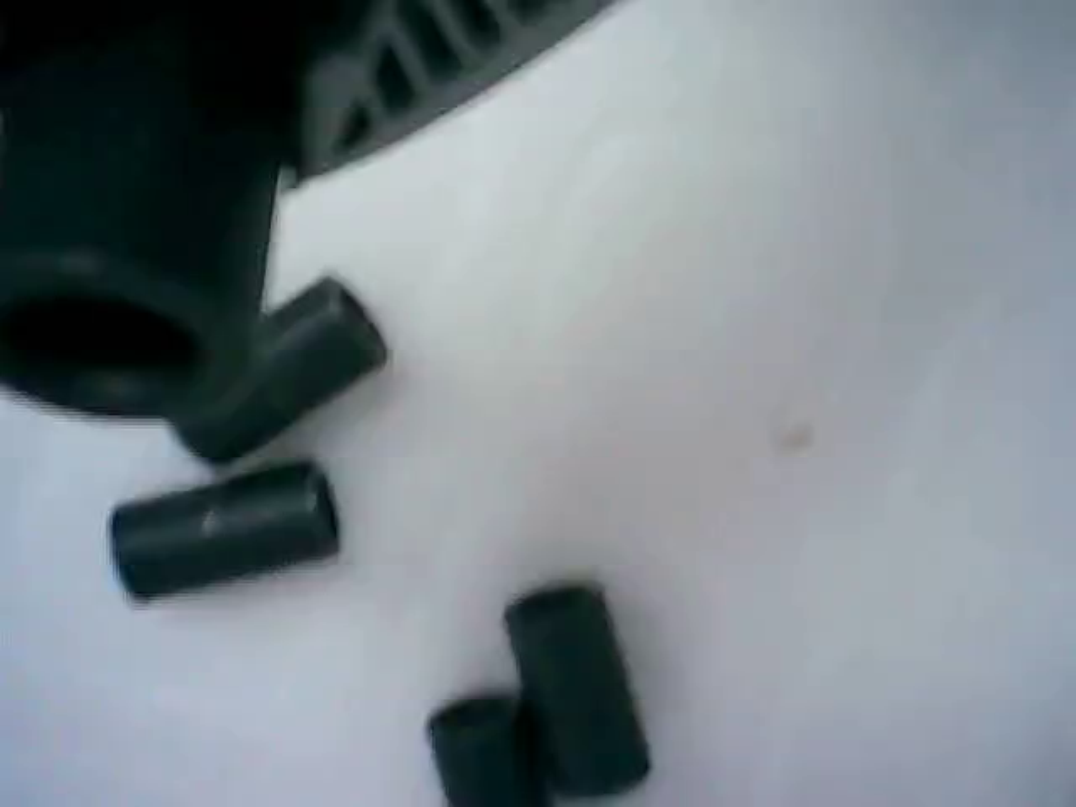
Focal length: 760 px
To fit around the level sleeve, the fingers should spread 3 centimetres.
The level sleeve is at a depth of 25 centimetres.
